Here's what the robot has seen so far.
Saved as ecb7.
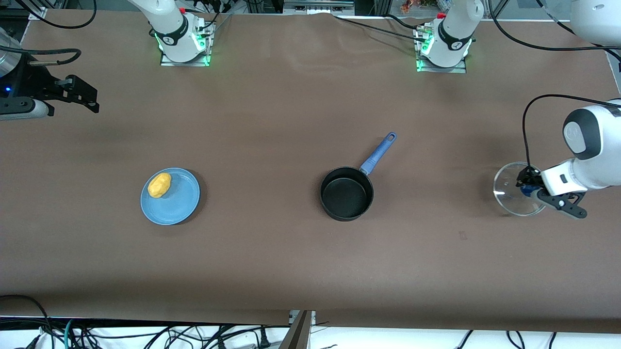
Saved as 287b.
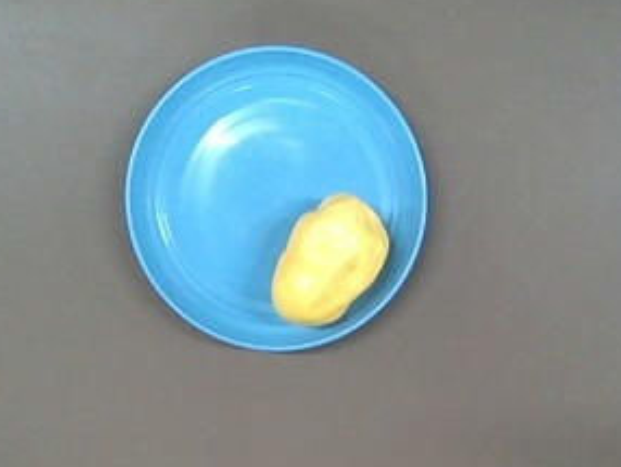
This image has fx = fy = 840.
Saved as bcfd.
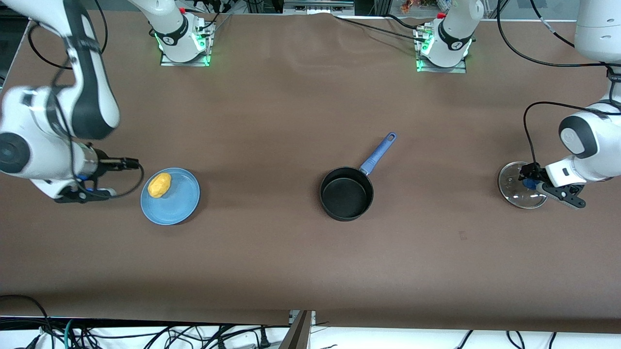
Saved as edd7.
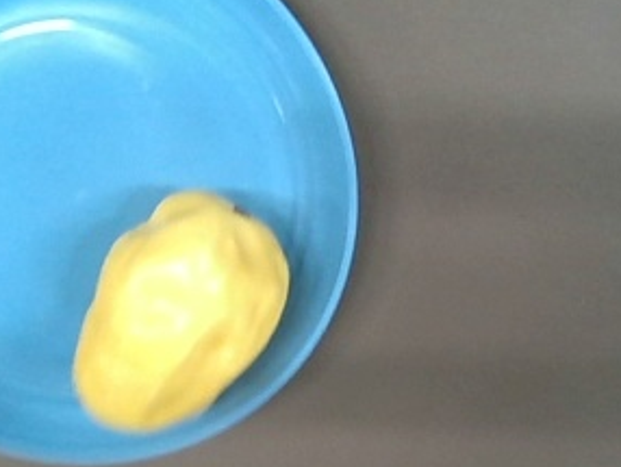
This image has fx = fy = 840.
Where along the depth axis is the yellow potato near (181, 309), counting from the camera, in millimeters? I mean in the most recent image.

274

